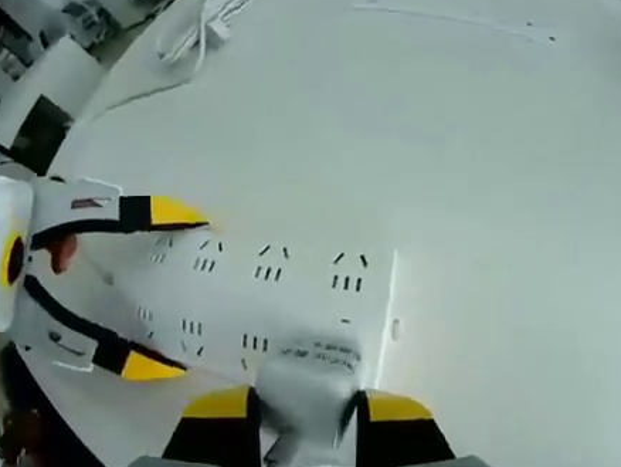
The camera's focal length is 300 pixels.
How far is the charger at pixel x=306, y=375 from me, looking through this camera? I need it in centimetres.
9.8 cm.

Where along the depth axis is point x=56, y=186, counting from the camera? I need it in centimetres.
Roughly 14.0 cm.

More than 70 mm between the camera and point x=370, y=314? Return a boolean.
True

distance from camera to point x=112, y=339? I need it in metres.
It's 0.146 m away.

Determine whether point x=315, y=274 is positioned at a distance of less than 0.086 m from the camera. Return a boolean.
False

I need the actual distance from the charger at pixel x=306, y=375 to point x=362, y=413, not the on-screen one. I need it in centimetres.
That's roughly 2.4 cm.

